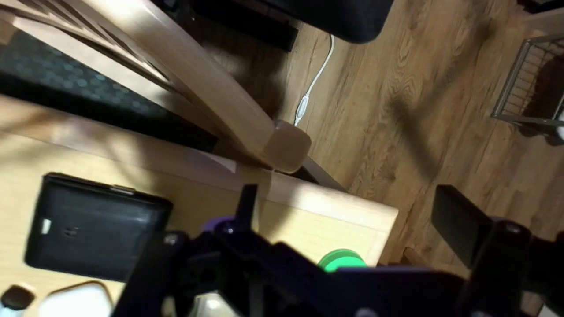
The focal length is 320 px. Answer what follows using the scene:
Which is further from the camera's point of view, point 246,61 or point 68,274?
point 246,61

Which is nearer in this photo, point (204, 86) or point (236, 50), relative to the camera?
point (204, 86)

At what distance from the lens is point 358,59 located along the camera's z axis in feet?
3.67

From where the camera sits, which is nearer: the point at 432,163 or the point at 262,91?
the point at 262,91

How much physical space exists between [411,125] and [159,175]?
3.578 feet

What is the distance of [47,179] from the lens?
0.936ft

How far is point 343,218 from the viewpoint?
35.7cm

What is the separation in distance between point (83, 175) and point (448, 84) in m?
1.24

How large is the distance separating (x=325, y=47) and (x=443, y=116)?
0.53 meters

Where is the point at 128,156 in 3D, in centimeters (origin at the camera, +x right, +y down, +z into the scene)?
(-14.7, -0.3, 30.5)

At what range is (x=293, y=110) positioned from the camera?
1.12 meters

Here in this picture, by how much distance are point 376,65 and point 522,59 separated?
571mm

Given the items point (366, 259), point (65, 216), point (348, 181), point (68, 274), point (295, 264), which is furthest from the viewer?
point (348, 181)

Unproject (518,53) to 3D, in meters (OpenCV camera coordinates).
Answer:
(0.879, -0.402, 1.217)

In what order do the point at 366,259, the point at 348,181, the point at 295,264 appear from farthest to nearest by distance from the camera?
the point at 348,181 → the point at 366,259 → the point at 295,264

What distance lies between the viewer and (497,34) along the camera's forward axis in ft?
3.89

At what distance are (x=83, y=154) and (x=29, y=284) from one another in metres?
0.14

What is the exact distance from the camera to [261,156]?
23.2 cm

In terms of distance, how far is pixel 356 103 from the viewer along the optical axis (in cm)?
115.5

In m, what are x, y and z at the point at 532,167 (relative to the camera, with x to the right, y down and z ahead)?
(1.033, 0.032, 1.346)

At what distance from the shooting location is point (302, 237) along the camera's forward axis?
0.35 metres

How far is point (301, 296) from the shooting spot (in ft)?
0.26

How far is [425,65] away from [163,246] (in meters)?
1.25
